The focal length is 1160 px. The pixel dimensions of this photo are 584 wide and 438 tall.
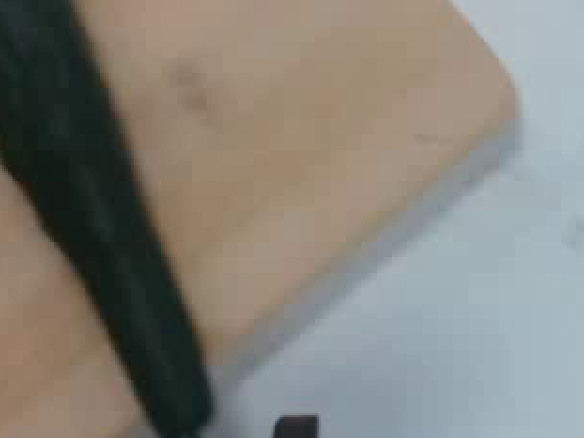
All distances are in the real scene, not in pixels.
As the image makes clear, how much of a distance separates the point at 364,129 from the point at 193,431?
0.092m

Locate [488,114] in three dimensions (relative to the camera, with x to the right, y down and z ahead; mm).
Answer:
(53, -28, 312)

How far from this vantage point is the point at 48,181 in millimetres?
308

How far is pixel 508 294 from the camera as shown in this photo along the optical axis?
31.1 centimetres

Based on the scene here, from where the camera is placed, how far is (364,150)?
0.316 m

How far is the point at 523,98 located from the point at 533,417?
8.7 cm

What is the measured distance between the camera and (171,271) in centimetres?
31.5

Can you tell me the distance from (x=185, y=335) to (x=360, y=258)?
51 mm

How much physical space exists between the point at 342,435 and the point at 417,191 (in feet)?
0.229

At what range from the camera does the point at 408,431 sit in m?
0.313

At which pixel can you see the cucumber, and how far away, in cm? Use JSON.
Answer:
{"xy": [31, 89], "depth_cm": 30.6}

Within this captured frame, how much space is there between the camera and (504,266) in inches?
12.25

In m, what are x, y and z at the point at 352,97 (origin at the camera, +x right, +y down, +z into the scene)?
(0.016, -0.033, 0.317)

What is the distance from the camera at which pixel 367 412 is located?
0.315 m

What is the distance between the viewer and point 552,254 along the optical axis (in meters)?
0.309
